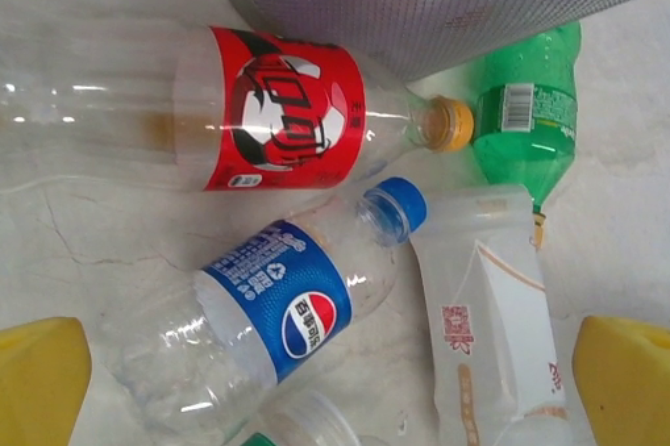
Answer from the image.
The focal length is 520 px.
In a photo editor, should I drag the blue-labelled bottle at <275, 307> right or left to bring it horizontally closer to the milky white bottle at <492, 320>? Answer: right
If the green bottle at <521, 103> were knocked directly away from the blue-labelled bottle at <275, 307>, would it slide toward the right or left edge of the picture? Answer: right
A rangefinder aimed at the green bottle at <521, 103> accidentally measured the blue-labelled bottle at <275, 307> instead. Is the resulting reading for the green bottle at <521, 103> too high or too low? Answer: too low
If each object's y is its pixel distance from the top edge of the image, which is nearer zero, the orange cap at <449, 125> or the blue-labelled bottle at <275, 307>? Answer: the orange cap
